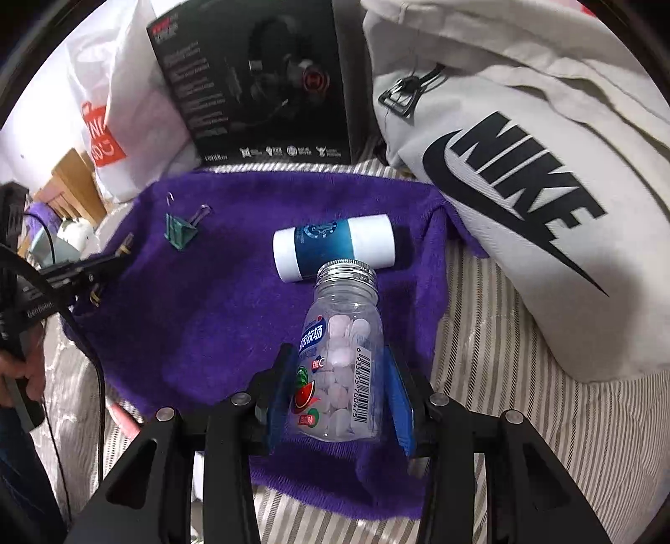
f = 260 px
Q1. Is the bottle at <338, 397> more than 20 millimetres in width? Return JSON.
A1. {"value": true}

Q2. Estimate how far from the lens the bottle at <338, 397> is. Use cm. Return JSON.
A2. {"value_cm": 8.6}

